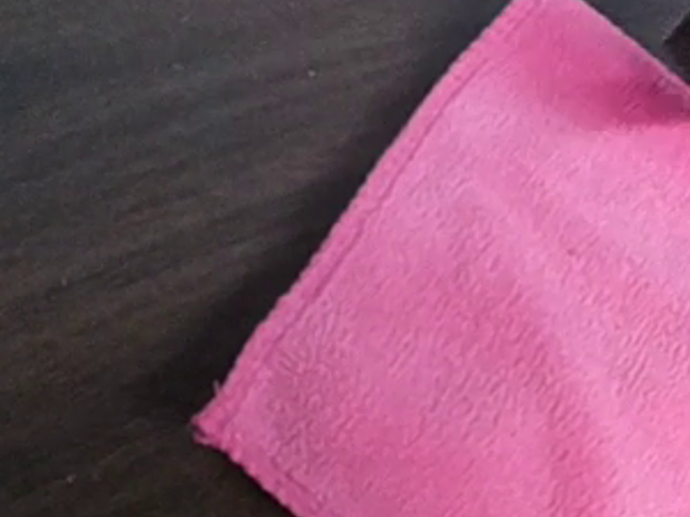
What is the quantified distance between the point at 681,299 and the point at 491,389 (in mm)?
58

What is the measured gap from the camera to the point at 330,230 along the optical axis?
6.86 inches

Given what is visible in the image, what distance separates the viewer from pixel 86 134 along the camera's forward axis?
172 millimetres

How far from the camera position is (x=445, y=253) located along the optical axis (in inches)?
6.67

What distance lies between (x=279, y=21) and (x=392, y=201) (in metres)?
0.06

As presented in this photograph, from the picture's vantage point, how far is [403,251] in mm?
169

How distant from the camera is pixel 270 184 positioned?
0.578ft

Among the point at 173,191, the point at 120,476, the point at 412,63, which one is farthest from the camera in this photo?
the point at 412,63

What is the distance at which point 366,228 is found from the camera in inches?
6.67

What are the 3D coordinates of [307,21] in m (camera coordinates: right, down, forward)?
(-0.011, -0.062, 0.198)

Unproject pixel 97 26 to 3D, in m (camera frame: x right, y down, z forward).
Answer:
(-0.063, -0.060, 0.185)

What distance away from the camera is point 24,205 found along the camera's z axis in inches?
6.40

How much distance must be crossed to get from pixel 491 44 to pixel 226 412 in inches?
4.60

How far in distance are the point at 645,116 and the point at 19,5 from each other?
166mm

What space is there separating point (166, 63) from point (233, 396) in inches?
3.38

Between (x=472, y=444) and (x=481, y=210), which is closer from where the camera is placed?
(x=472, y=444)

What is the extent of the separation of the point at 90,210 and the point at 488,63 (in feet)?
0.34

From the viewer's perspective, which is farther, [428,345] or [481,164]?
[481,164]

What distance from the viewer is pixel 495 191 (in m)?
0.18

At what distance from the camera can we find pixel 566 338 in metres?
0.17

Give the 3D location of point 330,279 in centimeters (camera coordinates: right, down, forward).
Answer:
(-0.3, 0.4, 16.3)

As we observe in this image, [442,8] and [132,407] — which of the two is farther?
[442,8]

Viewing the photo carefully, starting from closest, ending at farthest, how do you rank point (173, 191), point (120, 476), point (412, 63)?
1. point (120, 476)
2. point (173, 191)
3. point (412, 63)
